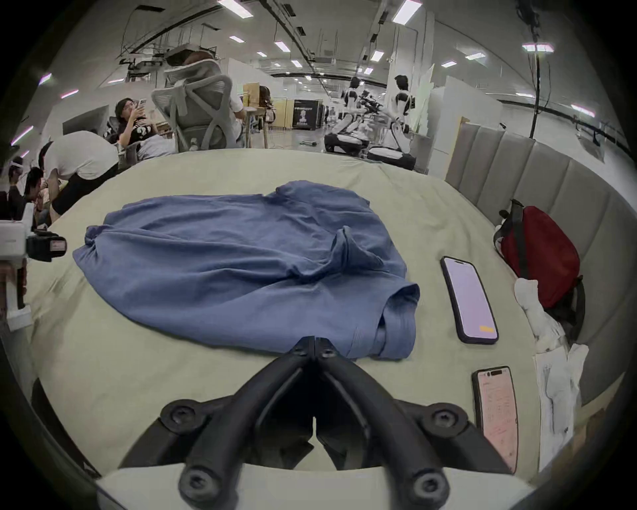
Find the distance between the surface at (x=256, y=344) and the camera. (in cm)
16.0 centimeters
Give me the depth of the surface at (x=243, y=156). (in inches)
27.5 inches
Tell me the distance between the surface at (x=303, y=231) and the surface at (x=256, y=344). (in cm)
18.4 centimeters
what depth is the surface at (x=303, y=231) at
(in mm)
294 millimeters
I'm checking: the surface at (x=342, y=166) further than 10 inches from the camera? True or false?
true
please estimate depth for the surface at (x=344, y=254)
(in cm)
22.0 centimeters
